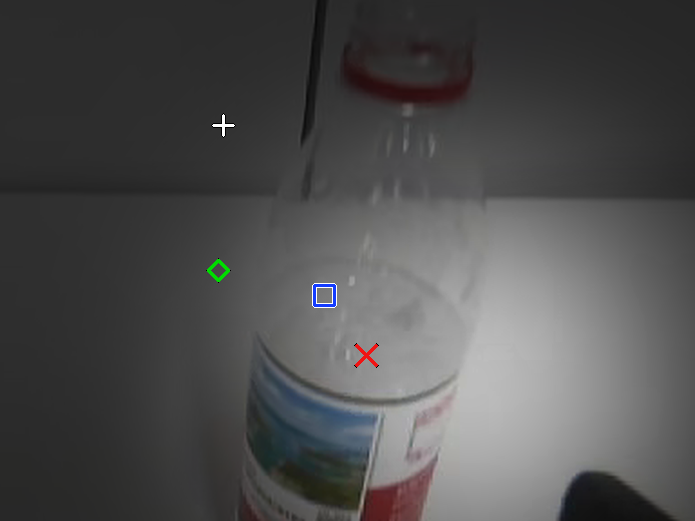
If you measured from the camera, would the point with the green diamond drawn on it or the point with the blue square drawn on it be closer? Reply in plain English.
I'd say the point with the blue square drawn on it.

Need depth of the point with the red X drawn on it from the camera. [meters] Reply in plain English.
0.235 metres.

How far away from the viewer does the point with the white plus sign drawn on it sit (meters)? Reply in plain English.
That's 0.569 metres.

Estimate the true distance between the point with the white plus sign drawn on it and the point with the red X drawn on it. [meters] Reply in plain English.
About 0.363 metres, straight-line.

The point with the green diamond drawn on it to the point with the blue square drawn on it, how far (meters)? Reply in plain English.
Approximately 0.269 metres.

